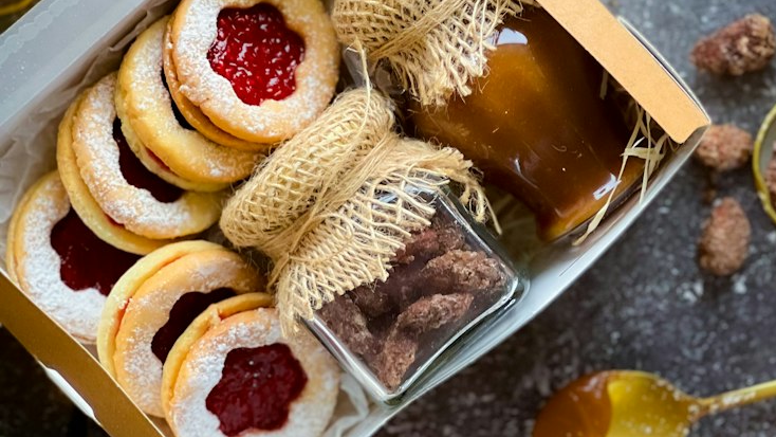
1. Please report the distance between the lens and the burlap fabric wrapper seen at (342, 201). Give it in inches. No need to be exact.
22 in
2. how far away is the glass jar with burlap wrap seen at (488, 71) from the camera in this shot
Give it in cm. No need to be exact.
55 cm
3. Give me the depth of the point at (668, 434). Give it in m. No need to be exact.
0.62 m
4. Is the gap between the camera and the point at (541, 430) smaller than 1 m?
Yes
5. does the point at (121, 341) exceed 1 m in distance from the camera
No
